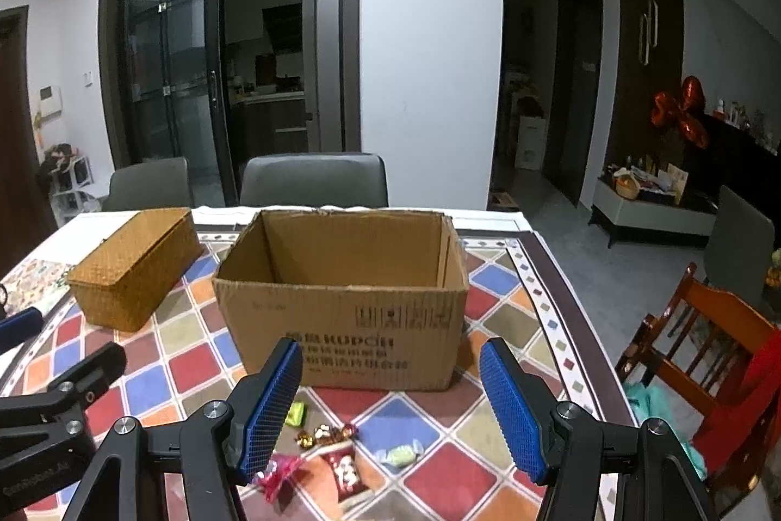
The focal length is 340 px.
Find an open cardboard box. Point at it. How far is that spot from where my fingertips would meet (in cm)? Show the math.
Where the fingertips would meet: pixel (393, 344), depth ~ 12.9 cm
Open cardboard box: pixel (343, 313), depth ~ 28.0 cm
Ahead = object depth - fingertip depth = 28.0 - 12.9 = 15.1 cm
Right of the fingertips ~ -4.1 cm
Down from the fingertips ~ 1.5 cm
Distance = sqrt(ahead**2 + right**2 + down**2) = sqrt(15.1**2 + (-4.1)**2 + 1.5**2) = 15.7 cm
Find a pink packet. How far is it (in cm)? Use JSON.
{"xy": [278, 470], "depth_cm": 23.5}
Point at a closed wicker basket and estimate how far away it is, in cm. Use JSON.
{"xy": [132, 268], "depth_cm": 39.1}
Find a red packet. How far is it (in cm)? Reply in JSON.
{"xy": [346, 468], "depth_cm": 25.2}
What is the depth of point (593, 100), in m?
2.17
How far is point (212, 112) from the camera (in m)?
1.43
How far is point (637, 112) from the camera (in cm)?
179.8
